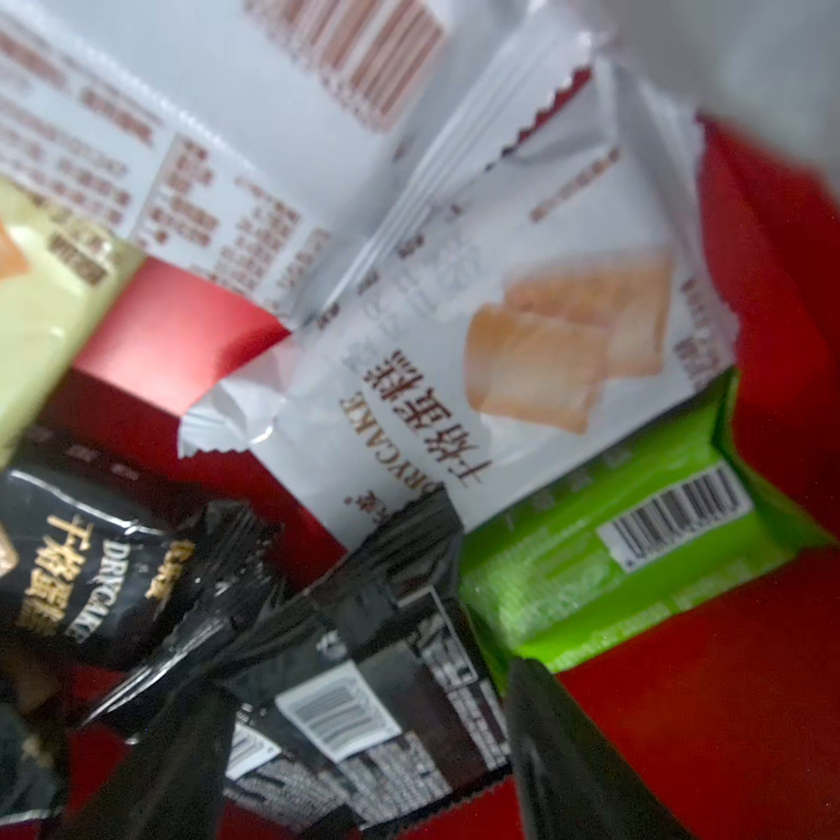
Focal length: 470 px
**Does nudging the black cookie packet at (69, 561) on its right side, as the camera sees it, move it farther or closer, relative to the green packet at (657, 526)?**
farther

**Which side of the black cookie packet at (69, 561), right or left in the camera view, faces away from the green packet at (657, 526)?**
left

